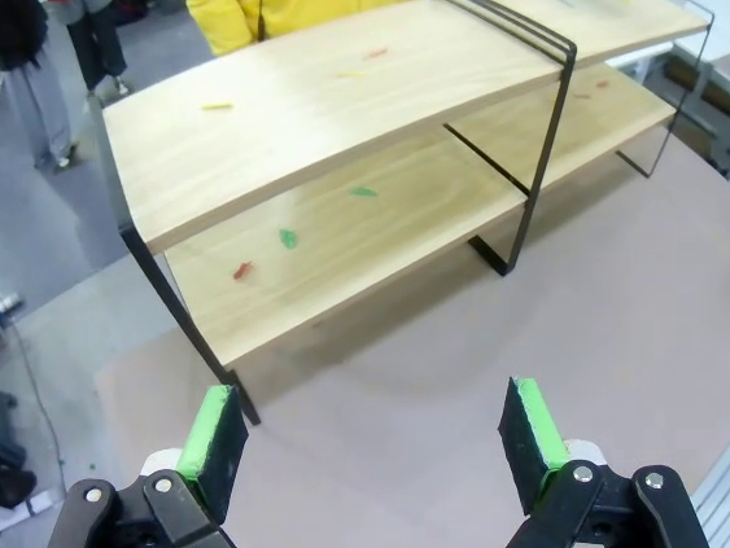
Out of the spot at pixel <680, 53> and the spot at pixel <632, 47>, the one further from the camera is the spot at pixel <680, 53>.
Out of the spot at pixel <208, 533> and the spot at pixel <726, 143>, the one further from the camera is the spot at pixel <726, 143>.
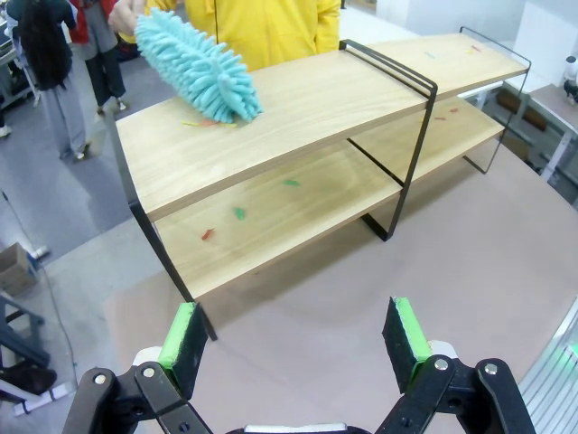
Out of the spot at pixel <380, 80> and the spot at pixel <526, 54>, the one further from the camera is the spot at pixel <526, 54>.
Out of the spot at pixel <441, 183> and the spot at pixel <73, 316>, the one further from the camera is the spot at pixel <73, 316>.
